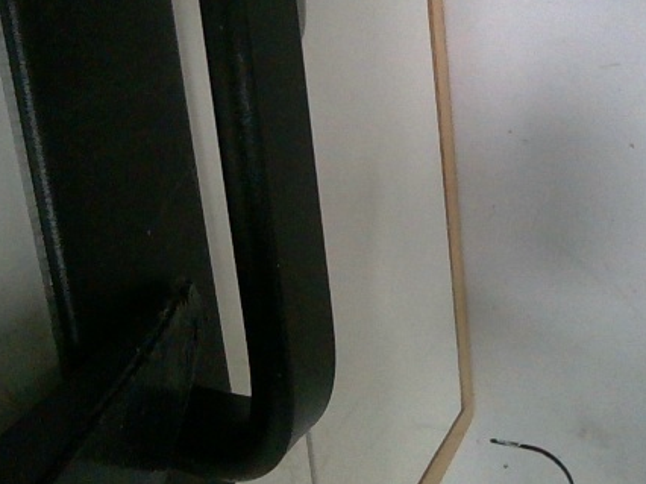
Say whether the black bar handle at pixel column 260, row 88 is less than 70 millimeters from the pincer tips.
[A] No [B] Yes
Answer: B
